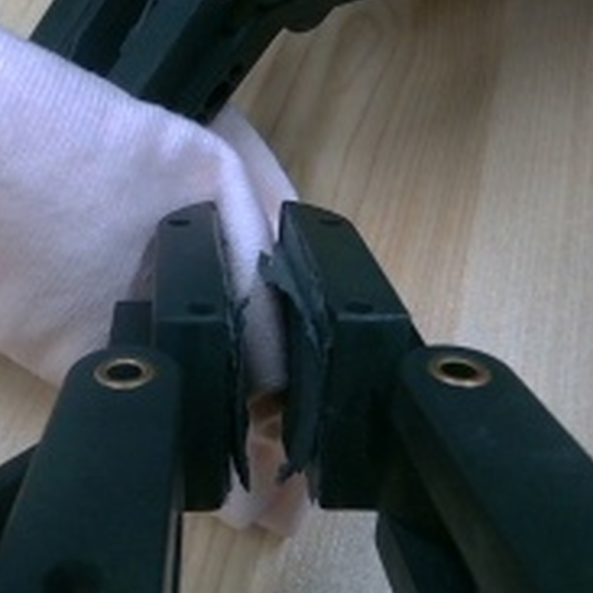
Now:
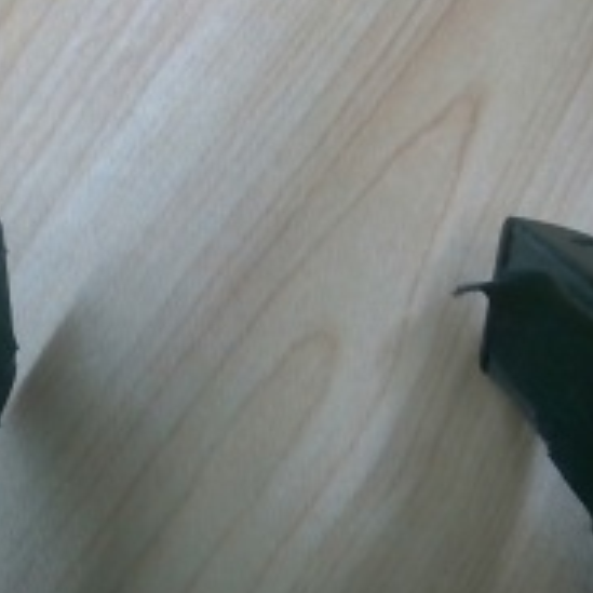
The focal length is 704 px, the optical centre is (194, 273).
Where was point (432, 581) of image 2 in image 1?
out of view
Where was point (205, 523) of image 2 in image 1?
out of view
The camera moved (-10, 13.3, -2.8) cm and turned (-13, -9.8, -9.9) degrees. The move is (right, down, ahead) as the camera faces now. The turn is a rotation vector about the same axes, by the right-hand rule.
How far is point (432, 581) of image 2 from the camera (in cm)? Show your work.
Match in image 1: out of view, so can't triangulate
Depth by eye ≈ 9.4 cm
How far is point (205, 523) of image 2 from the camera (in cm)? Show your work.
Match in image 1: out of view, so can't triangulate
Depth by eye ≈ 9.9 cm
